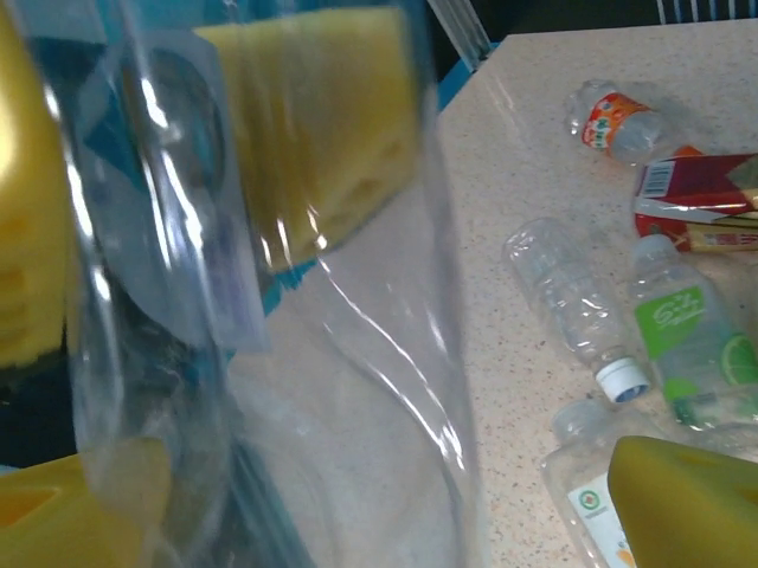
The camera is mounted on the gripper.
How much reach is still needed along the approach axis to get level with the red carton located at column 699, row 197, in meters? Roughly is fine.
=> Approx. 0.26 meters.
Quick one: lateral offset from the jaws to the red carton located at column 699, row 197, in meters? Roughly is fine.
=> Right by 0.23 meters.
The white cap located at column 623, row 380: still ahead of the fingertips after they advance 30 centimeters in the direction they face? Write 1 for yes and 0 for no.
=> 0
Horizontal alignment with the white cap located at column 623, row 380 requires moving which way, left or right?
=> Right.
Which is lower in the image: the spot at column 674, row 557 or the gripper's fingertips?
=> The spot at column 674, row 557.
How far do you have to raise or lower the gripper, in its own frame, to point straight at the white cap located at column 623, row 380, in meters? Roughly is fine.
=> Down by 0.13 meters.
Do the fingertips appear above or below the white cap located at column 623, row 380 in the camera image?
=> Below.
